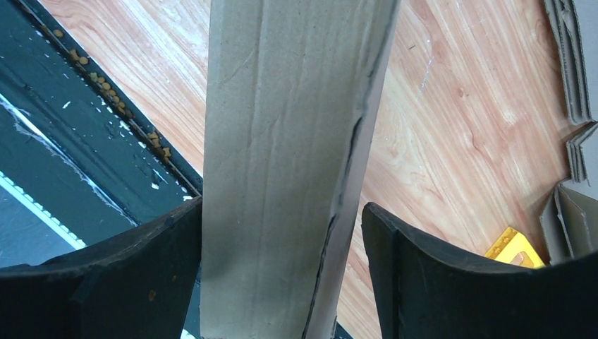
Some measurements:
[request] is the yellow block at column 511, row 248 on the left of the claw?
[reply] No.
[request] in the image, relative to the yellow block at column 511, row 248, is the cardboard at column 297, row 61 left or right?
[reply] Left.
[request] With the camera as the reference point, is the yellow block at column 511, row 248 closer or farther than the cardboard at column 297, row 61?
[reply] Farther.
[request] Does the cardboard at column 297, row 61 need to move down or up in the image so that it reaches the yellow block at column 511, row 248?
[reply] Down.
